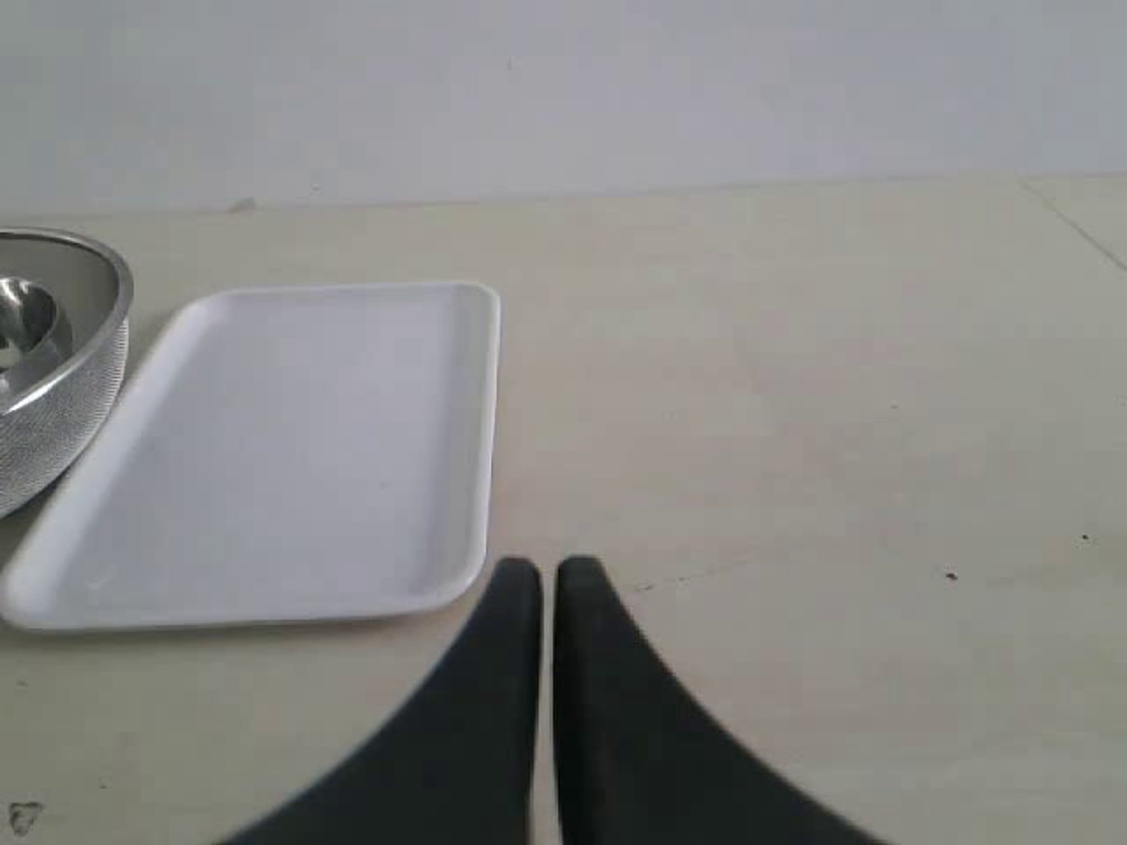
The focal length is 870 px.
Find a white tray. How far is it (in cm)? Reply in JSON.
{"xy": [302, 442], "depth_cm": 43.9}
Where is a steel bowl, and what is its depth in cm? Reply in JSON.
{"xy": [53, 352], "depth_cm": 38.4}
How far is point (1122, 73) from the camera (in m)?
0.62
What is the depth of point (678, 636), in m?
0.33
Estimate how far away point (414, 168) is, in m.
0.66
